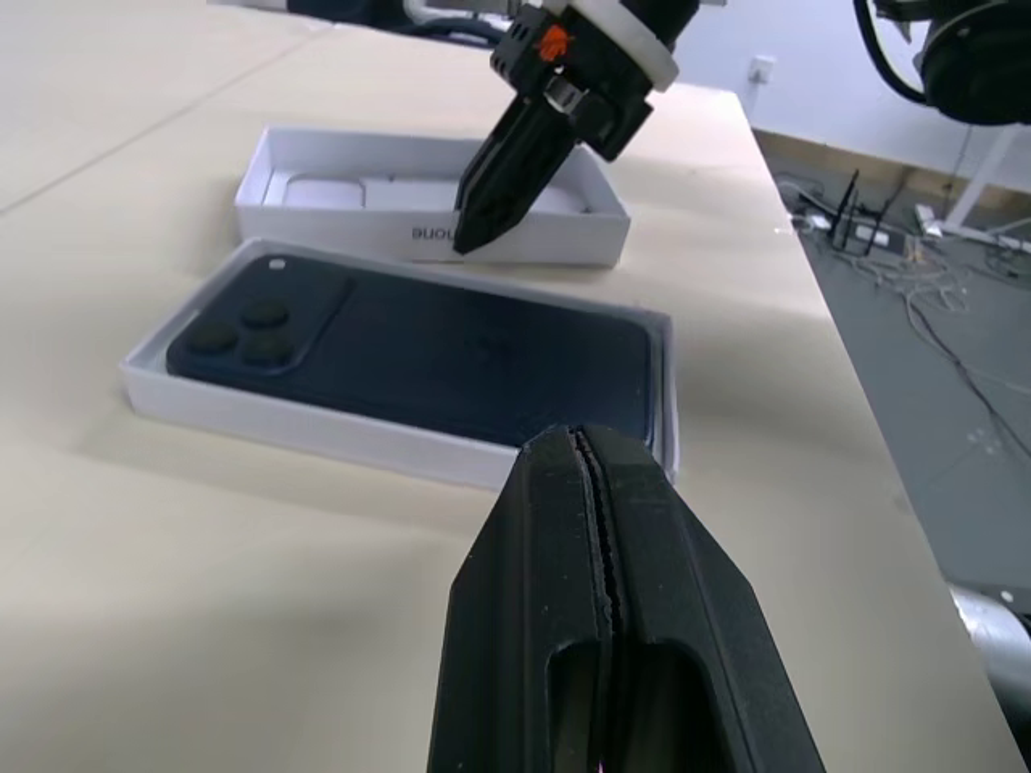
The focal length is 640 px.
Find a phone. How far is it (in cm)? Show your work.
Location: (342, 318)
Endpoints: (200, 313), (653, 398)
Apparent size = √((653 − 200)² + (398 − 313)²) = 461 px
Physical size ≈ 15.6 cm
Distance from the camera = focal length × physical size / apparent size = 640 × 15.6 / 461 = 21.7 cm
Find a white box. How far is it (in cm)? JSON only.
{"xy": [334, 192], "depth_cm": 34.0}
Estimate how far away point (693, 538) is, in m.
0.07
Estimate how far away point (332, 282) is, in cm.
23.9
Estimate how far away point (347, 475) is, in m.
0.19
